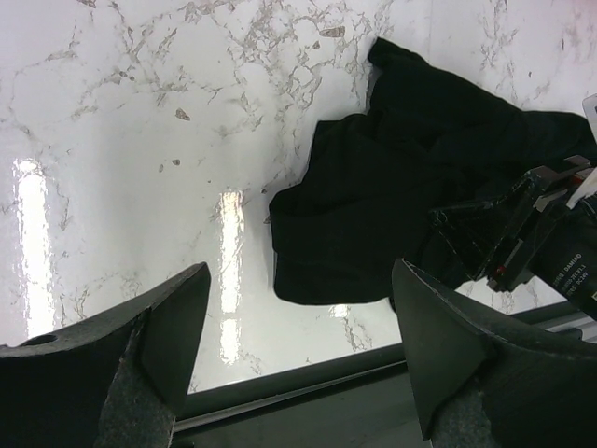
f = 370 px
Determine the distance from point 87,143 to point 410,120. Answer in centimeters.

about 25.6cm

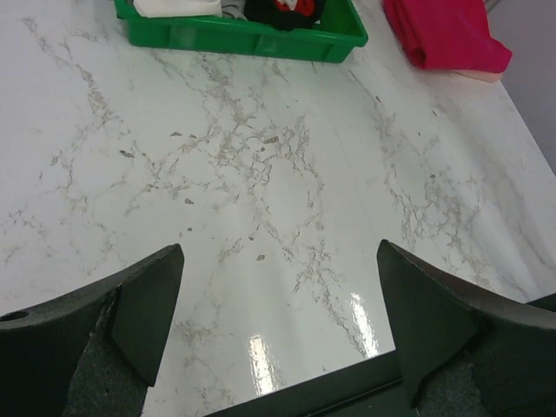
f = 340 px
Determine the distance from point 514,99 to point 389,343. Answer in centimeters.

about 74.4cm

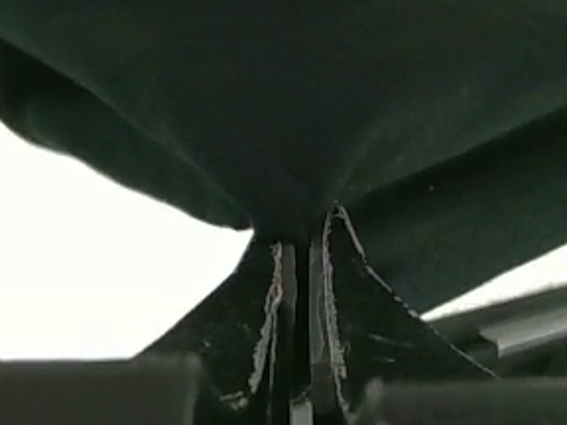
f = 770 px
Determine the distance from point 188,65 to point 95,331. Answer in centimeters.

about 21.3cm

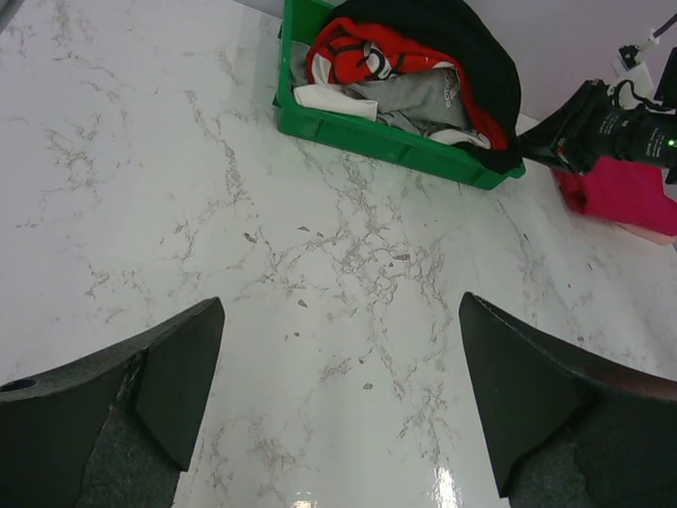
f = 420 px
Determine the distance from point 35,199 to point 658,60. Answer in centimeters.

about 94.7cm

